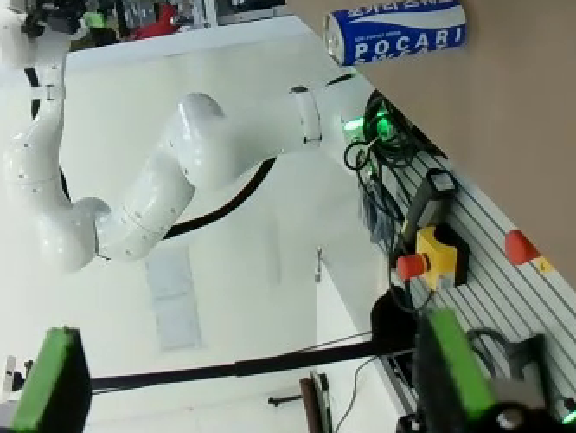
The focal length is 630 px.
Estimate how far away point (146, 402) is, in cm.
273.6
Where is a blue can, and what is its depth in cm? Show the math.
Pixel: (417, 25)
Opposite edges: (391, 4), (400, 55)
Span in the image = √((400 - 391)² + (55 - 4)²) = 52 px
Real span ≈ 4.7 cm
Distance from the camera = focal length × real span / span in the image = 630 × 4.7 / 52 = 56.9 cm
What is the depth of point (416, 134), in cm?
95.9
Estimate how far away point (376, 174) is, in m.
1.071
